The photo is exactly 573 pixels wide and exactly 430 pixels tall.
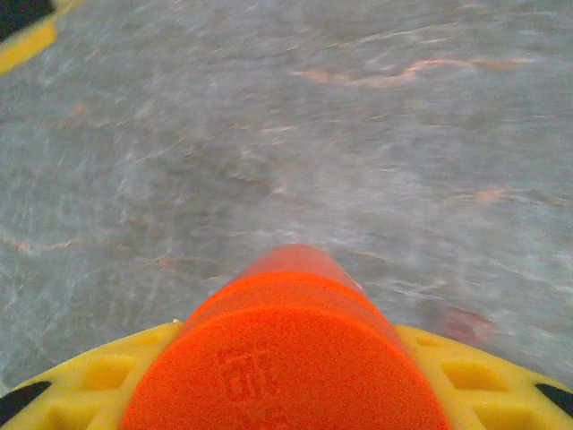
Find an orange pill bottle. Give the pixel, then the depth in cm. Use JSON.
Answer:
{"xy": [286, 357], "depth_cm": 5.1}

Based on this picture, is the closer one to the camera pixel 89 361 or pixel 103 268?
pixel 89 361

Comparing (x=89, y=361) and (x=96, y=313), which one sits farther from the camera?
(x=96, y=313)

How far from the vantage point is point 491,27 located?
26.5 cm

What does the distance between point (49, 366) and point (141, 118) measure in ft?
0.823

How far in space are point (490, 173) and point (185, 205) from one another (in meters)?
0.247

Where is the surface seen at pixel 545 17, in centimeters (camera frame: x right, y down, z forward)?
(18.9, -14.4, 25.7)

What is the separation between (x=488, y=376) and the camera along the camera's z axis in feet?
0.221

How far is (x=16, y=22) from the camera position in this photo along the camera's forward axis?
0.158 m

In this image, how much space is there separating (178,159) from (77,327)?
185mm

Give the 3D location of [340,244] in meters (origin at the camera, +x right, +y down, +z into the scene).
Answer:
(0.040, 0.025, 0.276)

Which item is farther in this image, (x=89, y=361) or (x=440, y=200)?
(x=440, y=200)

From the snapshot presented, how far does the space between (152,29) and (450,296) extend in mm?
358

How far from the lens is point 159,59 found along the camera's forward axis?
0.333 meters

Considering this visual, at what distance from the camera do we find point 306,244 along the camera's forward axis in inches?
11.11

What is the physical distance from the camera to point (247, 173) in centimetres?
30.0

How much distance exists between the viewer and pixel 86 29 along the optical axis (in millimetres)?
358

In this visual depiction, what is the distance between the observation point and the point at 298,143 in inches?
11.49
